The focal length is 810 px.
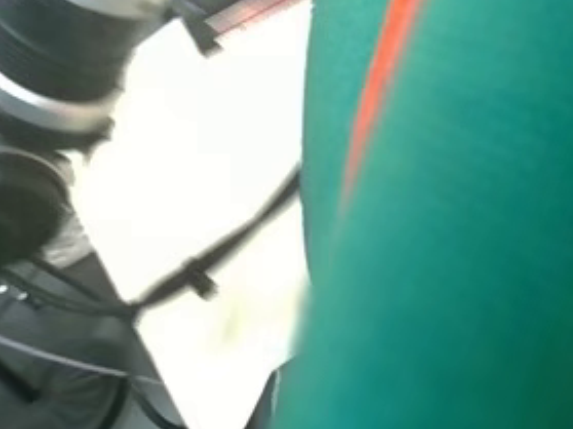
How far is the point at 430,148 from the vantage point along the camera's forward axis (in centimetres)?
5.6

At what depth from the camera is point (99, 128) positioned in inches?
11.98

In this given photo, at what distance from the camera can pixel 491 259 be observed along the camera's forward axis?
0.053 meters

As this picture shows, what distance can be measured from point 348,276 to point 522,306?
13mm

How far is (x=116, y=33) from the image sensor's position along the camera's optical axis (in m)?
0.278

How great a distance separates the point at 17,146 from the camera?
0.296 meters

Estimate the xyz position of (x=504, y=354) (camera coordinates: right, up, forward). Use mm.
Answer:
(14, -9, 52)

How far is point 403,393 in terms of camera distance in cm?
5.4

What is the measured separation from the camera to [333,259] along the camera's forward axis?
0.062 metres

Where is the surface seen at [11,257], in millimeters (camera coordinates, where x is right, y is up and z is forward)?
(-103, -17, 309)

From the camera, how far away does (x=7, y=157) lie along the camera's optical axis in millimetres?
293

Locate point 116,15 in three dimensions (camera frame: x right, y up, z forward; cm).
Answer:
(-5.4, 6.3, 27.0)

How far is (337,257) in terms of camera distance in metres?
0.061

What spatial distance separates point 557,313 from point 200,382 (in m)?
0.319
